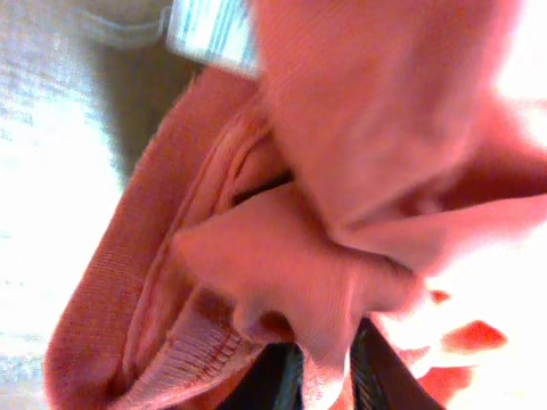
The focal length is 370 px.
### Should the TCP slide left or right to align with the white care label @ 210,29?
Left.

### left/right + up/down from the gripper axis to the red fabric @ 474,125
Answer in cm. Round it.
Right by 4 cm / up by 5 cm.

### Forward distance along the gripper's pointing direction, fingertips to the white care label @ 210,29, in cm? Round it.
~3 cm.

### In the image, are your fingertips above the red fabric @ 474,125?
No.

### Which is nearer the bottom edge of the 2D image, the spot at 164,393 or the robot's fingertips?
The spot at 164,393.

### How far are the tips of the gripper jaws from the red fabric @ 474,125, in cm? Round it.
~7 cm.

